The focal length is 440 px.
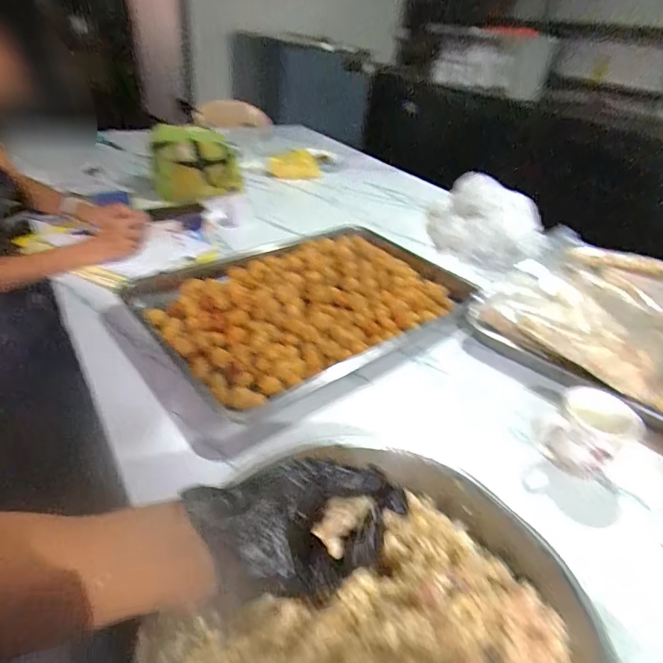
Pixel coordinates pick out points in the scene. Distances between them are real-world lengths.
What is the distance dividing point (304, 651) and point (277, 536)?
11.2cm

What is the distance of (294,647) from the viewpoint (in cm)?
32.5

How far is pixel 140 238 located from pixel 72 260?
146 mm

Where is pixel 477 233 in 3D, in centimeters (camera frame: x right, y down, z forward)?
(36.0, -24.3, 108.4)

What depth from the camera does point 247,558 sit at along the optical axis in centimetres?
27.0

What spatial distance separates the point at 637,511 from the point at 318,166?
4.460 feet

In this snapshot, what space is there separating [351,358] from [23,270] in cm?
66.0

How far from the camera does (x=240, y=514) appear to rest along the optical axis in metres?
0.280

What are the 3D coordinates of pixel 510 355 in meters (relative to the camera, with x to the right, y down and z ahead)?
(0.305, 0.042, 0.752)

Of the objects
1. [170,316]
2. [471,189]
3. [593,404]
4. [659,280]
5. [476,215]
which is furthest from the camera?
[471,189]

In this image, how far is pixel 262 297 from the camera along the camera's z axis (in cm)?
71.7

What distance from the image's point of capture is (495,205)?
3.788 feet

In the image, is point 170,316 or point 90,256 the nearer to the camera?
point 170,316

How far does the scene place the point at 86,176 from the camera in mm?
1304

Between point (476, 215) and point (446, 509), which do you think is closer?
point (446, 509)

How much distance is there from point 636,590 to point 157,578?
1.625ft

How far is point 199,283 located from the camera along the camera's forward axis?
80.3 centimetres

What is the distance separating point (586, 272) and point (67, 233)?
1.133m

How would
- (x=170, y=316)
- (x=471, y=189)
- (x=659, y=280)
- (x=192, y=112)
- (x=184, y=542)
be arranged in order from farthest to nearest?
(x=192, y=112) → (x=471, y=189) → (x=659, y=280) → (x=170, y=316) → (x=184, y=542)

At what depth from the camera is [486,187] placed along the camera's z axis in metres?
1.182

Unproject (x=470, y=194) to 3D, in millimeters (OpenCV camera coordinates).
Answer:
(386, -382, 1221)

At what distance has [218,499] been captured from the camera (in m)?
0.284
